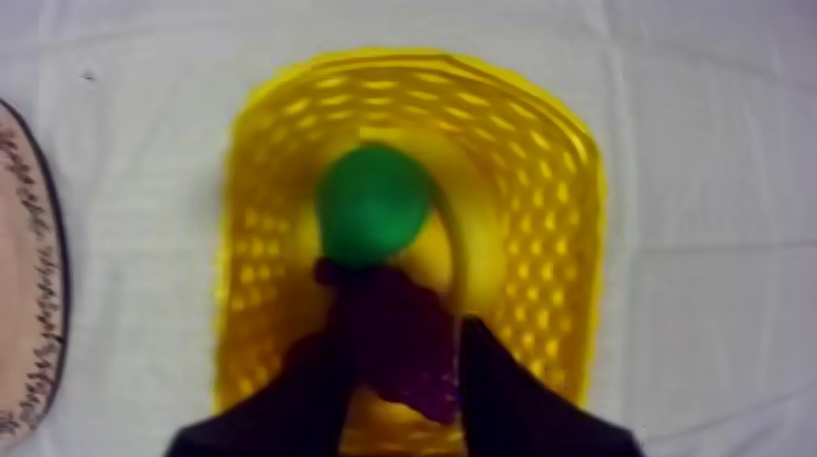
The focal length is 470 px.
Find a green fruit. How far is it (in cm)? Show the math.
Pixel: (375, 204)
Edges: (342, 263), (399, 150)
Size in the image = √((399 - 342)² + (263 - 150)²) = 127 px
Actual size ≈ 7.0 cm
Depth = focal length · actual size / size in the image = 470 · 7.0 / 127 = 25.9 cm
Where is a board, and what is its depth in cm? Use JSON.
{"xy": [23, 292], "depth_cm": 25.2}
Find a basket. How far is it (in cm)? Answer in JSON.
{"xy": [542, 120], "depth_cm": 22.8}
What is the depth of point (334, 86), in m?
0.21
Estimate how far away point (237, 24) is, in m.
0.29
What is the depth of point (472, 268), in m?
0.28
